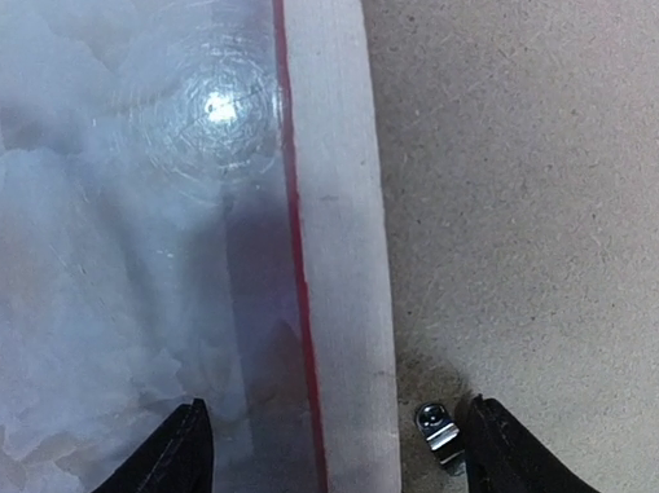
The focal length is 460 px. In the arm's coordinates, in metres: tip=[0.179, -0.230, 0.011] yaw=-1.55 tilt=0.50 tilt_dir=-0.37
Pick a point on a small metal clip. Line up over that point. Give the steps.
Small metal clip: at (440, 432)
Going straight down, the gripper lands at: (337, 426)
Offset right in the image ≈ 0.025 m
Offset up in the image ≈ -0.005 m
Image right, in the arm's axes = (cos(yaw), sin(yaw)) = (cos(-1.55), sin(-1.55)) = (0.021, -1.000)
Image up, in the arm's axes = (-sin(yaw), cos(yaw)) = (1.000, 0.021)
Move = offset right × image right + offset up × image up = 0.025 × (0.021, -1.000) + (-0.005) × (1.000, 0.021) = (-0.004, -0.025) m
Target = tip + move = (0.179, -0.230) + (-0.004, -0.025) = (0.175, -0.255) m
Length of the move = √((-0.004)² + (-0.025)²) = 0.025 m
Lined up before moving (within 0.02 m)? 0.025 ≥ 0.02, so no
